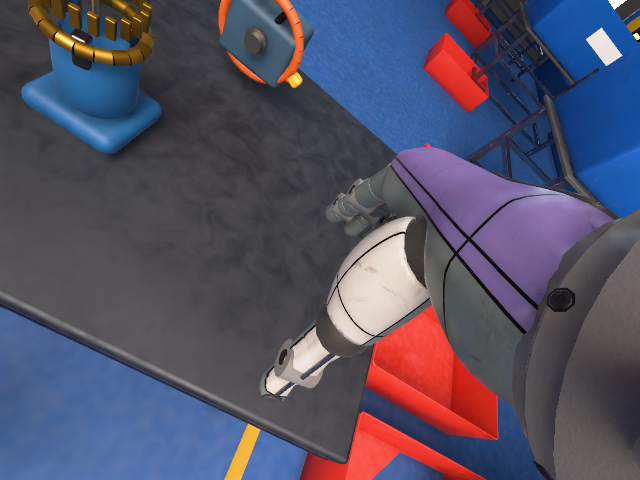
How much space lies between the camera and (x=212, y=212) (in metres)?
0.63

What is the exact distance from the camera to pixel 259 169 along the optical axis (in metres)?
0.74

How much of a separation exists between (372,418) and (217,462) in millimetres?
605

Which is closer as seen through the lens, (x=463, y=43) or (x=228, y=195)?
(x=228, y=195)

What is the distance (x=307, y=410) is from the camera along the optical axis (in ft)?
1.89

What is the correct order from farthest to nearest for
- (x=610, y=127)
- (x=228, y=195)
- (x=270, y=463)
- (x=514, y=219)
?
(x=610, y=127) → (x=270, y=463) → (x=228, y=195) → (x=514, y=219)

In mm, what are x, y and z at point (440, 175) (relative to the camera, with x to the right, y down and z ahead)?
(37, -20, 94)

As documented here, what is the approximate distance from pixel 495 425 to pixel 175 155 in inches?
74.61

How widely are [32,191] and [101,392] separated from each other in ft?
2.82

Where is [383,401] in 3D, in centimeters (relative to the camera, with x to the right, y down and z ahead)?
(33.5, 85.2, 161.0)

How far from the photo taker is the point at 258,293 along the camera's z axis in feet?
2.02

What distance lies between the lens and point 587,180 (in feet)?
5.76

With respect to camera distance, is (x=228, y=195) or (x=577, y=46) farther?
(x=577, y=46)

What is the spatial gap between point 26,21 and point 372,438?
185.0 cm

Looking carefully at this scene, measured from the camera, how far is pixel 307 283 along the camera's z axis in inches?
27.08

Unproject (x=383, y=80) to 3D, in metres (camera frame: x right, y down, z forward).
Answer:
(0.644, -1.617, 3.092)

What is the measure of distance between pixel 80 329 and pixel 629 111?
2.58 metres

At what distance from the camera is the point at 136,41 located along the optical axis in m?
0.47

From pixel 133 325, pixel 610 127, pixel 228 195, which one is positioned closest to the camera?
pixel 133 325

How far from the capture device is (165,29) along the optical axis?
29.92 inches

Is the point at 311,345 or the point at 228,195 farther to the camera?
the point at 228,195

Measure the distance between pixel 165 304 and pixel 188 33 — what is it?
710 millimetres

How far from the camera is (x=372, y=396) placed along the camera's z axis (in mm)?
1586
